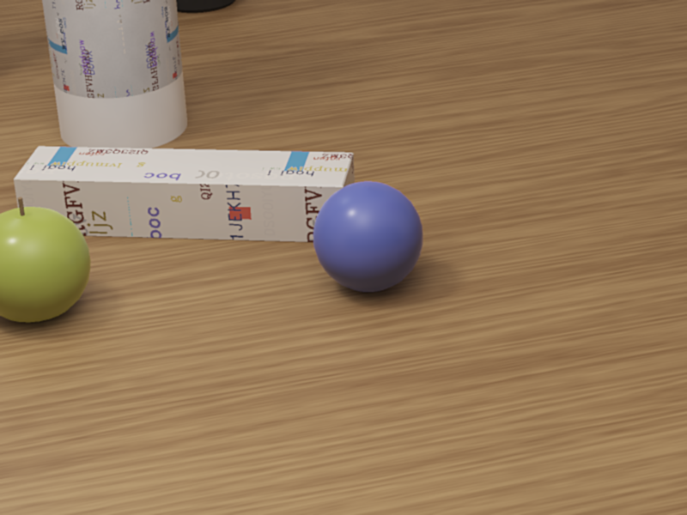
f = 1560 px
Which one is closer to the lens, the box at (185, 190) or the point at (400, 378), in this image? The point at (400, 378).
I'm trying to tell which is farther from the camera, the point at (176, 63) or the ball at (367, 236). The point at (176, 63) is the more distant one.
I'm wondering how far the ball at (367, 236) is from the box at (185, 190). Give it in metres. I get 0.140 metres.
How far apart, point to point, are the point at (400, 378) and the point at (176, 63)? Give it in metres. 0.356 metres
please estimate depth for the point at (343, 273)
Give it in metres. It's about 0.840 metres away.
